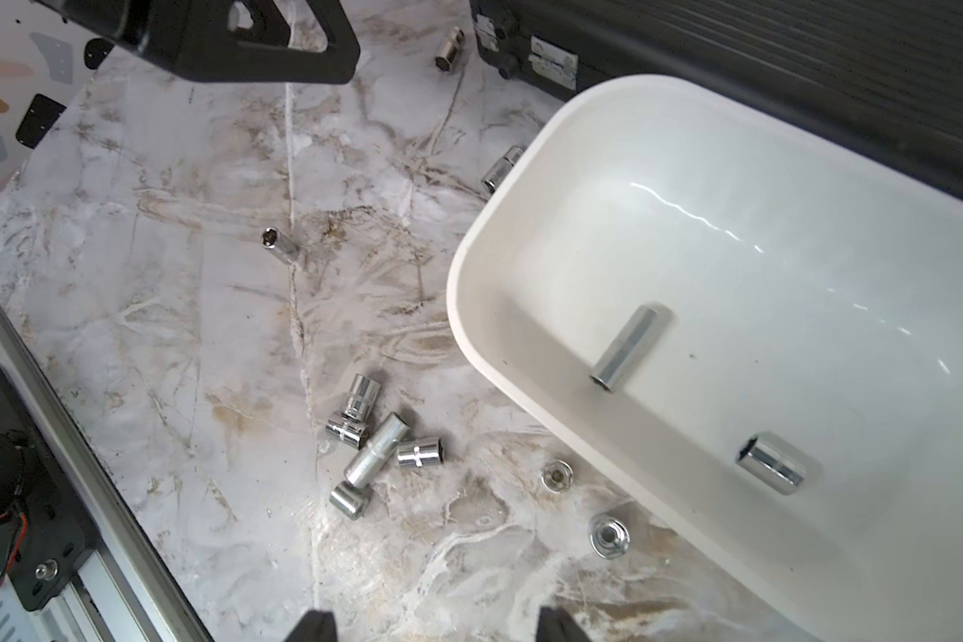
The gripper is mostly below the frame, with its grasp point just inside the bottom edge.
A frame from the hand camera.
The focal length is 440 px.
Q1. In the photo, does the short socket at 418,452 appear to the left of the hand? Answer yes or no.
A1. yes

